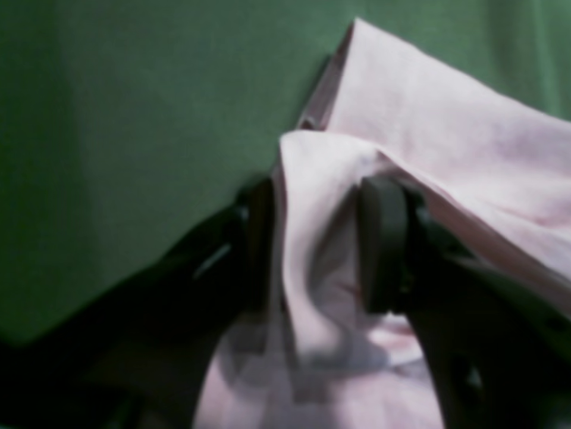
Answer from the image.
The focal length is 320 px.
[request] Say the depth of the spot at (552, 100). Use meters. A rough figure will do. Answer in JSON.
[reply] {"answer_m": 0.15}
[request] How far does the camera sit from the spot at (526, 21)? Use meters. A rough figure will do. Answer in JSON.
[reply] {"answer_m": 0.15}
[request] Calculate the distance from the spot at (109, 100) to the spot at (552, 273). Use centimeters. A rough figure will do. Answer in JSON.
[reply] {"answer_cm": 19}
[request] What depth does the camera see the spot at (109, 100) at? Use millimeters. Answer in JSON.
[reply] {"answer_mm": 125}
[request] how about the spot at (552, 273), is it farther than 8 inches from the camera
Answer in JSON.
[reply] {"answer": false}
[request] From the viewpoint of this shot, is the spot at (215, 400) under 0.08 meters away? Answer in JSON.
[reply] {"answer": false}
